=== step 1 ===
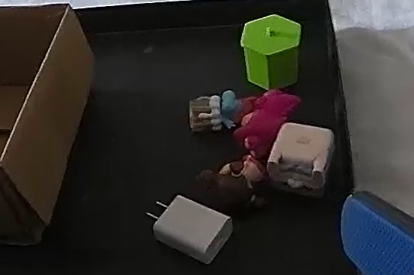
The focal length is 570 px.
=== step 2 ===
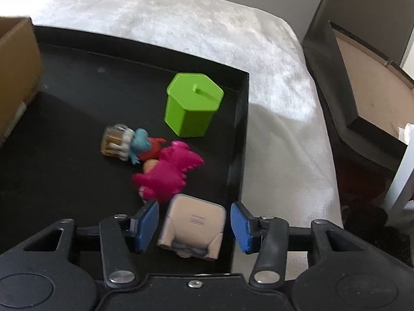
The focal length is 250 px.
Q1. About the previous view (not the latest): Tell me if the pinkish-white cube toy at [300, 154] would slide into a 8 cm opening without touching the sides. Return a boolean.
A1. true

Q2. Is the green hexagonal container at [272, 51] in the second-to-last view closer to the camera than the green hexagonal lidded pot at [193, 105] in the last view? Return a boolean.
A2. false

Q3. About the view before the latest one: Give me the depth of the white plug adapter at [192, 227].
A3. 39.5 cm

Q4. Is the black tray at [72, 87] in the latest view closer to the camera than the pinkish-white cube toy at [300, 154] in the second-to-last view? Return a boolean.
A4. true

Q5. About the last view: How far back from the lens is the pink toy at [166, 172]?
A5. 20.3 cm

